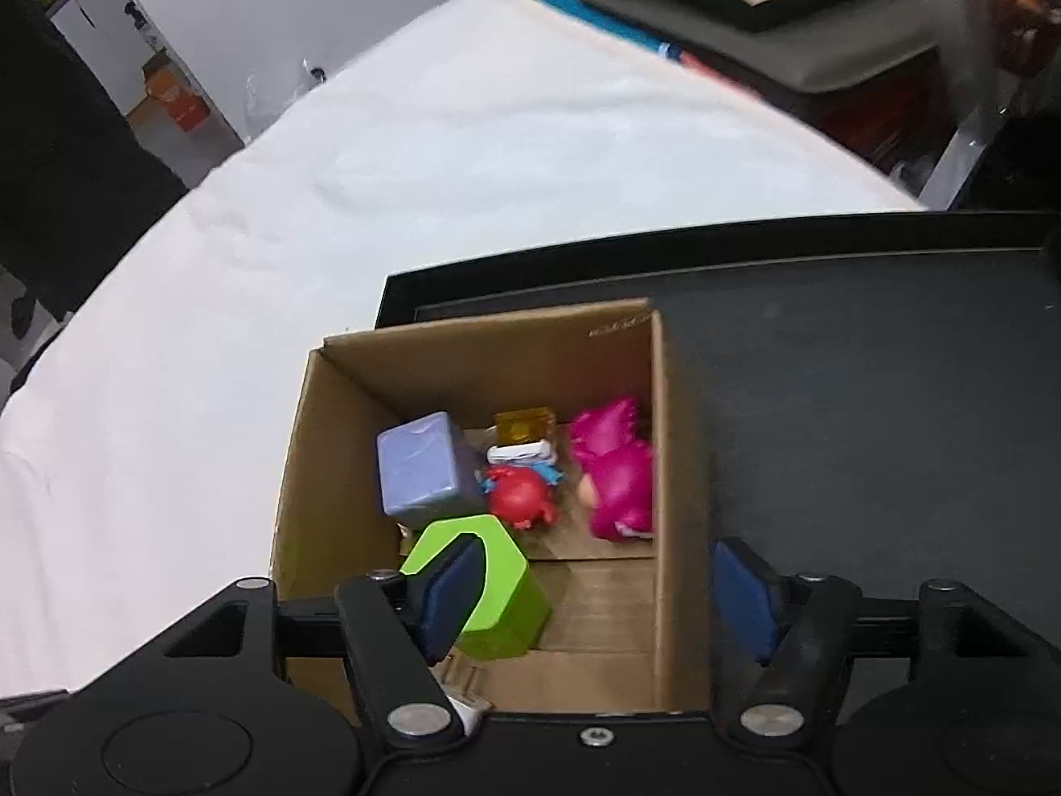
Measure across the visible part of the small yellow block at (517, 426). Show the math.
True span ~ 2.9 cm
Edges: (495, 428), (556, 424)
Apparent span = sqrt((556 - 495)**2 + (428 - 424)**2) = 61 px
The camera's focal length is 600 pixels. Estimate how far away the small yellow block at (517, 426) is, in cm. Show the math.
Depth = focal length * true span / apparent span = 600 * 2.9 / 61 = 28.5 cm
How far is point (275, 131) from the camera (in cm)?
51.3
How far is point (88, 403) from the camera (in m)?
0.417
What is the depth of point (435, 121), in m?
0.442
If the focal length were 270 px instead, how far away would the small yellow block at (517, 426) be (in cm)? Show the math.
Depth = focal length * true span / apparent span = 270 * 2.9 / 61 = 12.8 cm
